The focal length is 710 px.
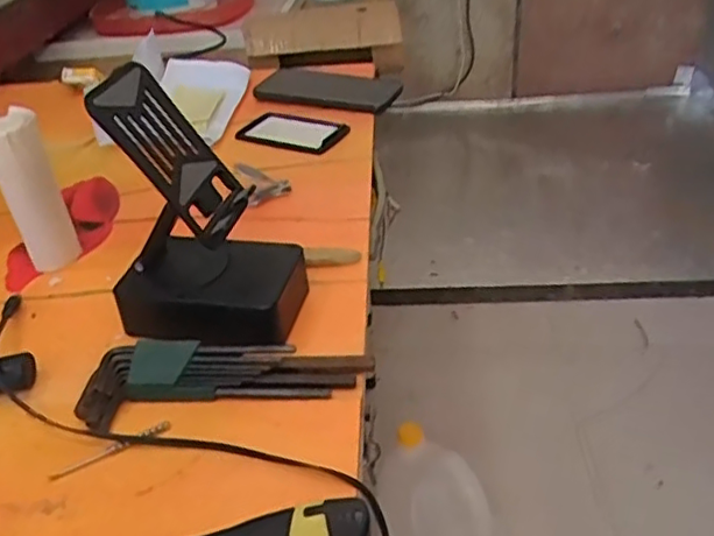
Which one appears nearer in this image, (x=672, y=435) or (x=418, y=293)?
(x=672, y=435)

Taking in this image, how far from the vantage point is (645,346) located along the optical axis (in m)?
1.215

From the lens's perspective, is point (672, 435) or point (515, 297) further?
point (515, 297)

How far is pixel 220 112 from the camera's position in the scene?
80.1 centimetres

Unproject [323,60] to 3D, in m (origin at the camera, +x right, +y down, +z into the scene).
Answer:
(-0.046, -0.280, 0.955)

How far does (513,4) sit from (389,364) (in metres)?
1.346

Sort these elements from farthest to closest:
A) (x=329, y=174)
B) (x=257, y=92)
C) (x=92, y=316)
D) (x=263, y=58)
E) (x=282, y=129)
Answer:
(x=263, y=58)
(x=257, y=92)
(x=282, y=129)
(x=329, y=174)
(x=92, y=316)

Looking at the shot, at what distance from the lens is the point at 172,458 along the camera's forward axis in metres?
0.400

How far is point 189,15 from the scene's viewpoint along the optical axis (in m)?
1.133

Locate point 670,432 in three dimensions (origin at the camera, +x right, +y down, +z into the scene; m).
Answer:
(0.476, 0.251, 1.091)

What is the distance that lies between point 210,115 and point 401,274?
76.7 cm

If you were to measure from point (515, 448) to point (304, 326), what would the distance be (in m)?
0.684

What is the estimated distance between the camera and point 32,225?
554mm

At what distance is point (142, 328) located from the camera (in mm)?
495

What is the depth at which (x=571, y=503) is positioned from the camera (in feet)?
3.344

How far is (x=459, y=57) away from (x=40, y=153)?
192.4 cm

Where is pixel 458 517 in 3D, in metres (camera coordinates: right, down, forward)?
(0.108, 0.266, 0.759)

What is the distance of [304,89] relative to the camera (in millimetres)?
825

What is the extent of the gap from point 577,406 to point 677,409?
15.0 centimetres

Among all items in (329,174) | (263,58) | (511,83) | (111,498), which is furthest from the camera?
(511,83)

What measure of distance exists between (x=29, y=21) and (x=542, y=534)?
3.367ft

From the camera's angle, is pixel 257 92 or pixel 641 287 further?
pixel 641 287

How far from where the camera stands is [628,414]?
1.131 m
